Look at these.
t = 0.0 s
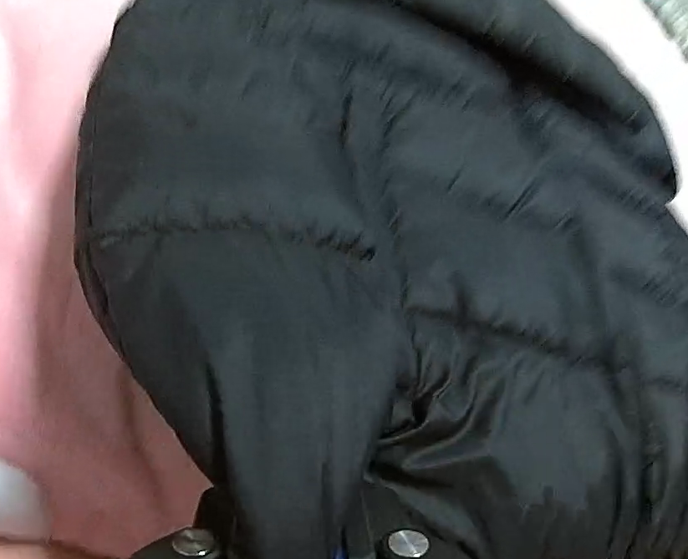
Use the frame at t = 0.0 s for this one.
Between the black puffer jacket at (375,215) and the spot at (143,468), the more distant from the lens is the black puffer jacket at (375,215).
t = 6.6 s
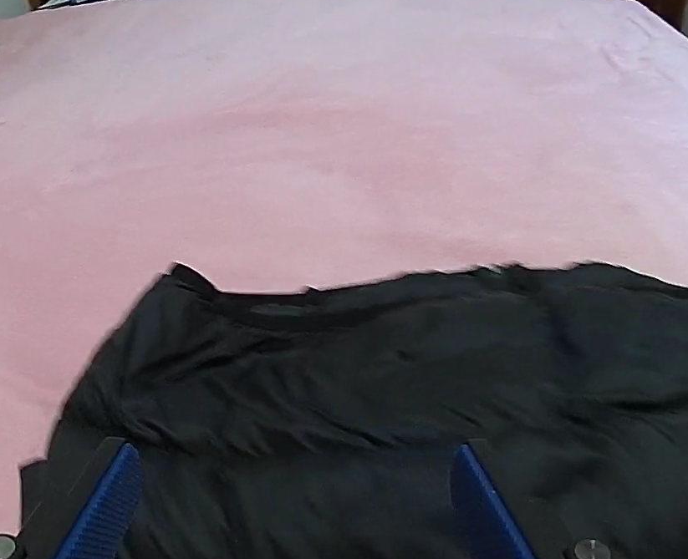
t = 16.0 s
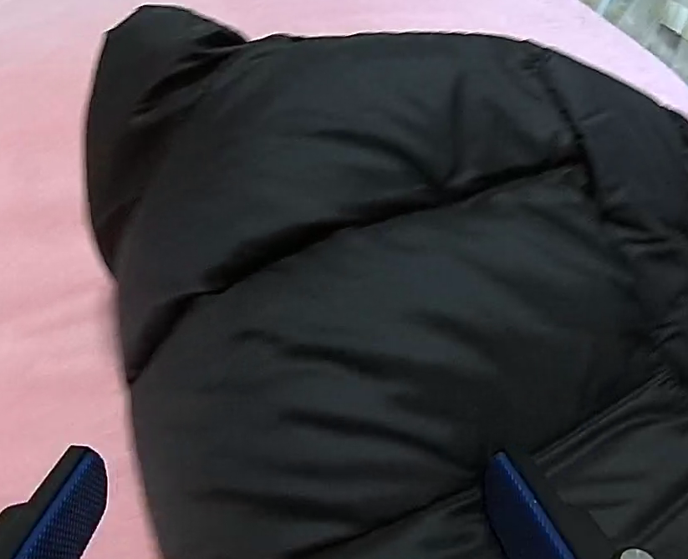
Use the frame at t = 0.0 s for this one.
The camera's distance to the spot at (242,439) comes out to 86mm.
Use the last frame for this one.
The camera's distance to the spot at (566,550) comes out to 72mm.
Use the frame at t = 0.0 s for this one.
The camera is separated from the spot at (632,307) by 265mm.
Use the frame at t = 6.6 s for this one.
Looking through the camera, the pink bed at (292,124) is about 572mm away.
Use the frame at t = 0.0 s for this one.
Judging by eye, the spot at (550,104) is 348mm from the camera.
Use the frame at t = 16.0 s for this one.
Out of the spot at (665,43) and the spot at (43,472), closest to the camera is the spot at (43,472).
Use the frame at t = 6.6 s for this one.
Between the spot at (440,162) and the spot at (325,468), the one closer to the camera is the spot at (325,468).
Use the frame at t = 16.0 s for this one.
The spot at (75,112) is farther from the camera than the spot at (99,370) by 131mm.
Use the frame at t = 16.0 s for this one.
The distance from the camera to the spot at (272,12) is 497mm.
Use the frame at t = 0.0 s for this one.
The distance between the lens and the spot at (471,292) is 204mm.
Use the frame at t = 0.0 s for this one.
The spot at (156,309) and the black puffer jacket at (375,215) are 114mm apart.
